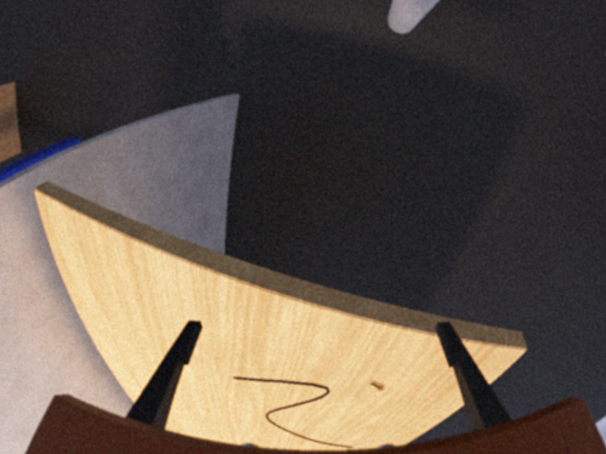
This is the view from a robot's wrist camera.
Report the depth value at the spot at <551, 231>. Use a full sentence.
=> The spot at <551, 231> lies at roughly 95.1cm from the camera.
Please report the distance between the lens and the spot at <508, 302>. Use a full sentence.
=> From the viewpoint of this photo, the spot at <508, 302> is 118.9cm away.
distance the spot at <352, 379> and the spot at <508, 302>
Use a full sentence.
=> The spot at <508, 302> lies at a distance from the spot at <352, 379> of about 133.2cm.
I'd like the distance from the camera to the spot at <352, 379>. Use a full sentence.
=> Measured from the camera, the spot at <352, 379> is 31.1cm away.
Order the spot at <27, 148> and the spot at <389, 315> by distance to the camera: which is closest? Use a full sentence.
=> Comparing the spot at <27, 148> with the spot at <389, 315>, the nearer to the camera is the spot at <389, 315>.
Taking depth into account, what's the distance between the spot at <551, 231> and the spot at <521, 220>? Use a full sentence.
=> The direct distance between the spot at <551, 231> and the spot at <521, 220> works out to 19.5cm.
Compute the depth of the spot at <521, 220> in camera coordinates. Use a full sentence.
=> The depth of the spot at <521, 220> is 97.1cm.
